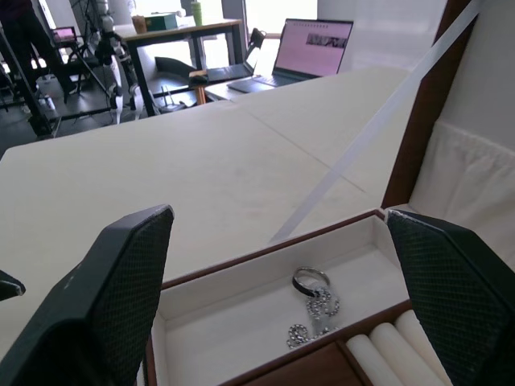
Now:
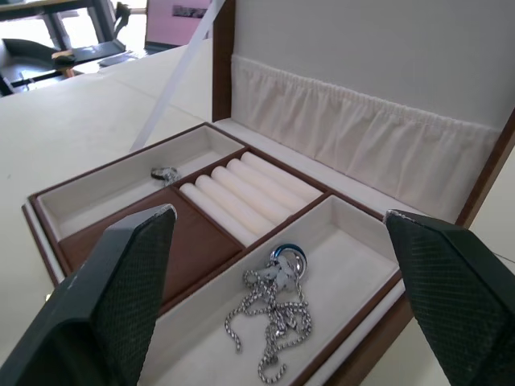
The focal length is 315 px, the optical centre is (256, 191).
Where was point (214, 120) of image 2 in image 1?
[385, 205]
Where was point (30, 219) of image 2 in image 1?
hidden
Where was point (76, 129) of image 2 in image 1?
[202, 167]
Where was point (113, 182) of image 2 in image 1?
[242, 282]
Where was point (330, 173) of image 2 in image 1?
out of view
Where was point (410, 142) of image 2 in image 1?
out of view
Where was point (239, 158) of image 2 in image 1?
hidden
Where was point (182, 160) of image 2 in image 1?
[334, 258]
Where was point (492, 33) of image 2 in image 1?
out of view
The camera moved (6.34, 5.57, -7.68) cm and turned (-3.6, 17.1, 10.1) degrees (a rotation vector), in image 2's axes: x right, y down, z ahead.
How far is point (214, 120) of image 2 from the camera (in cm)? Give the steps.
Same point in image 1: (385, 205)
Lens distortion: small
Without the rotation = (385, 205) rotated by (3.6, -17.1, -10.1) degrees = (284, 172)
Parallax in x = 284 − 214 = 70 px
Pixels from centre = 284 − 256 = 28 px
Depth = (focal length × move right − pixels from centre × move ahead) ÷ parallax = (315 × 6.34 − 28 × (-7.68)) ÷ 70 = (1997.1 − (-215.04)) ÷ 70 = 2212.14 ÷ 70 = 31.6 cm
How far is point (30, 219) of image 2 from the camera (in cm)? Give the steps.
Same point in image 1: hidden, so can't triangulate
Estimated depth ≈ 20.9 cm
